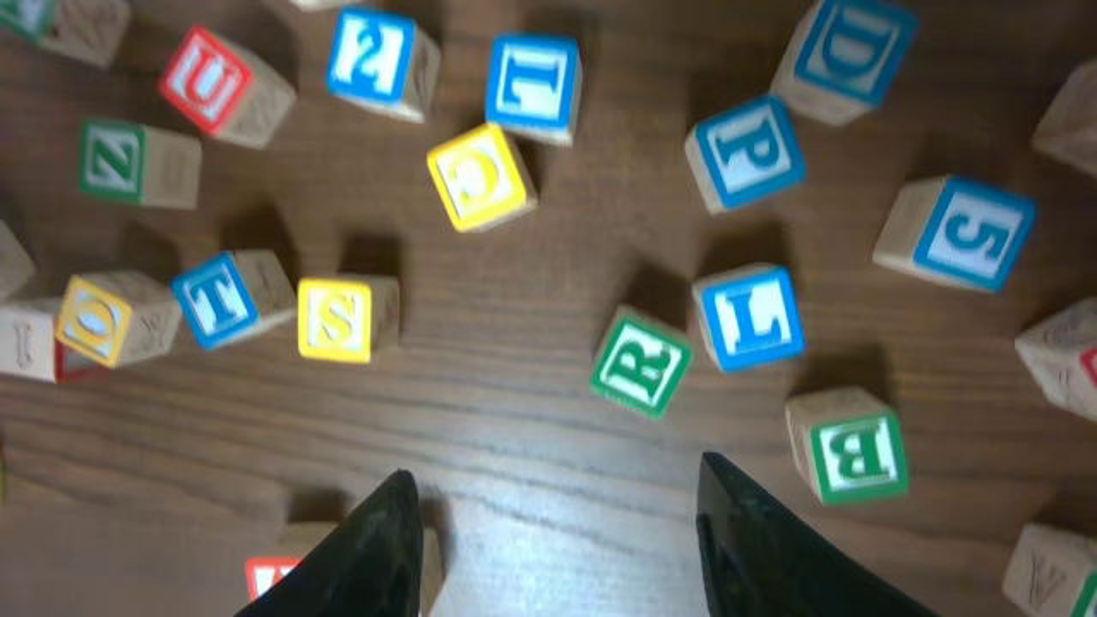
Q1. If the block at (744, 155) were slid straight toward the yellow cube at (477, 168), would it move right or left across the image?
A1. left

Q2. Compared with the spot now at the image centre, does the block at (744, 155) slip out of the picture later or earlier when the camera turns right?
A2. later

